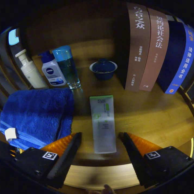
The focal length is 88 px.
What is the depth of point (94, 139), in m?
0.152
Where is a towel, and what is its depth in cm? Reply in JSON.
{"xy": [38, 118], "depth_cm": 11.8}
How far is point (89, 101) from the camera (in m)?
0.211
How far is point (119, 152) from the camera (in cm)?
13.5
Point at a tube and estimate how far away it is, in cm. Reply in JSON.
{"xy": [103, 124], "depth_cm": 16.6}
